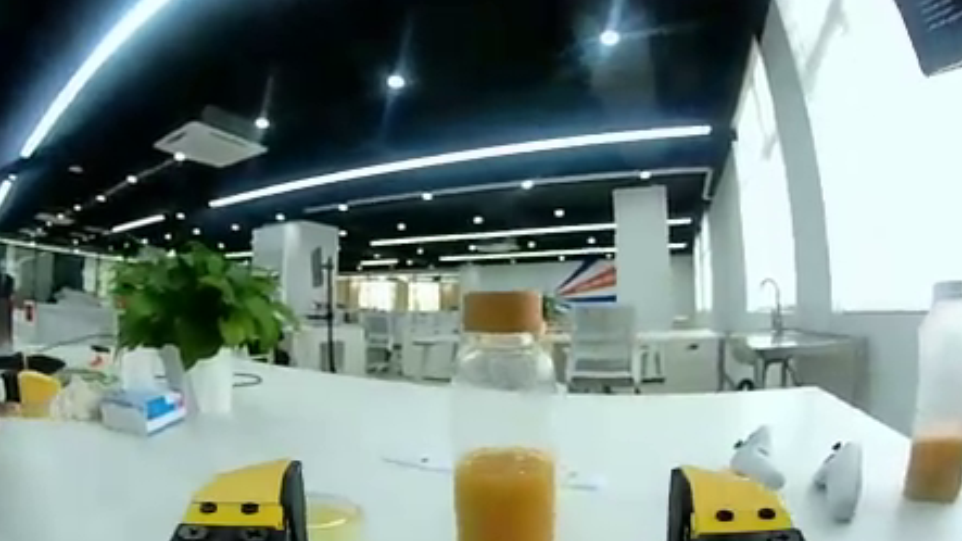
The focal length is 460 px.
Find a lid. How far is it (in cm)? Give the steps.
Pixel: (489, 311)
Edge pixels: (463, 312), (541, 312)
Span in the image = 541 - 463 = 78 px
Physical span ≈ 4.7 cm
Distance from the camera = focal length * physical span / span in the image = 460 * 4.7 / 78 = 27.7 cm
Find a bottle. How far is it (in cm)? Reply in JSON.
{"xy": [504, 392], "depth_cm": 25.7}
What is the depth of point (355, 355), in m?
4.651
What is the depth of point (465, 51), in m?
3.166
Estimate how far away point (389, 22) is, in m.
2.824
